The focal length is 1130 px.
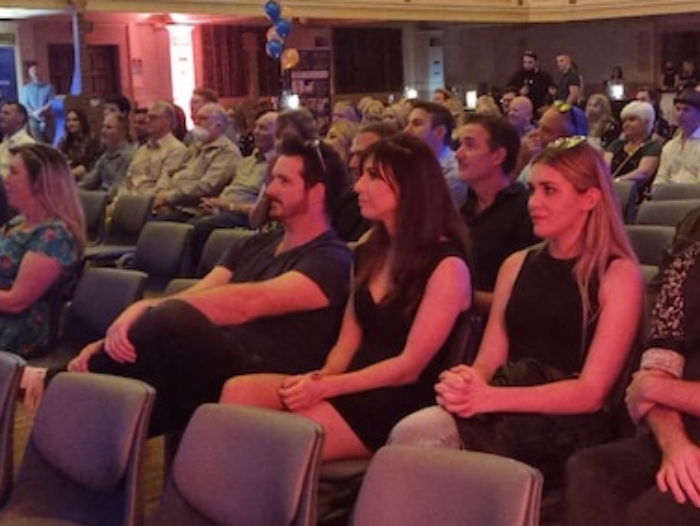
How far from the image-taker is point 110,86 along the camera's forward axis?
51.3 ft

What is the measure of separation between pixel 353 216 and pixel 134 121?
775 centimetres

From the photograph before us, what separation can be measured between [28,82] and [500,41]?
27.7ft

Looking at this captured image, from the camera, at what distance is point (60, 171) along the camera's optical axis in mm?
3898

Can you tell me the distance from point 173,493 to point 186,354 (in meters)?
0.86

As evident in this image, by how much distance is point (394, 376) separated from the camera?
275cm

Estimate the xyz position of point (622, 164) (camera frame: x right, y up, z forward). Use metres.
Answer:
(1.77, 0.64, 7.27)

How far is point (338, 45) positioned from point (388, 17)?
2057 millimetres

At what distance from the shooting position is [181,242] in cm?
494

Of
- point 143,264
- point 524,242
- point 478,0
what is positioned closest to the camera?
point 524,242

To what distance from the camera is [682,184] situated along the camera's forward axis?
5618mm

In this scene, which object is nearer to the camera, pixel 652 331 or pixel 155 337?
pixel 652 331

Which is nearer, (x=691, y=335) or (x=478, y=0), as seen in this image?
(x=691, y=335)

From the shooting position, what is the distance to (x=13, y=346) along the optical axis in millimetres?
3856

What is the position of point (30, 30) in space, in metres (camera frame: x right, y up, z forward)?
(-3.94, 2.87, 14.28)

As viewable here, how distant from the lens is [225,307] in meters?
3.12

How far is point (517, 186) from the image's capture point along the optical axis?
153 inches

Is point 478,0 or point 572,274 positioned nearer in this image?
point 572,274

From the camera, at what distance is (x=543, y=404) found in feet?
7.99

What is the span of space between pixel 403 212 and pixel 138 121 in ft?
27.0

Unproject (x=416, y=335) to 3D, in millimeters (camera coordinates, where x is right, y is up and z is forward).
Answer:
(166, -179, 2776)

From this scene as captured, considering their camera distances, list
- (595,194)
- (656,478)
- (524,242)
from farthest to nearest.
1. (524,242)
2. (595,194)
3. (656,478)

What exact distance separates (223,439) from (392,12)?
13.9 m
